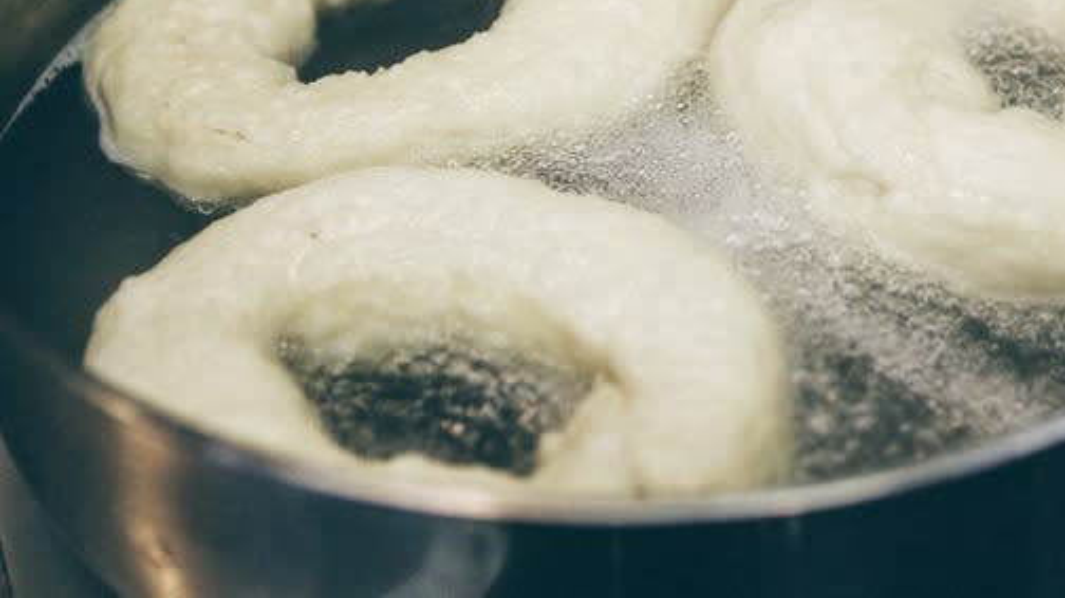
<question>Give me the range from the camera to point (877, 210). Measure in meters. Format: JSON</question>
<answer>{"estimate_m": 0.424}</answer>
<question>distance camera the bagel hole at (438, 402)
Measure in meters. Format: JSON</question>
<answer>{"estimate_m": 0.394}</answer>
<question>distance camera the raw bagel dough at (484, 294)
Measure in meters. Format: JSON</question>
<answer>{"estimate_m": 0.401}</answer>
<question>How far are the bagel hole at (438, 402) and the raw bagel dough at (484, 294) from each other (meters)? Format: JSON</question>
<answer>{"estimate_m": 0.021}</answer>
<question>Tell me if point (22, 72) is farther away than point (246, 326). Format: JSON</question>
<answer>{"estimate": true}</answer>
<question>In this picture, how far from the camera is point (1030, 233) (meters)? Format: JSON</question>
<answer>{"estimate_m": 0.416}</answer>
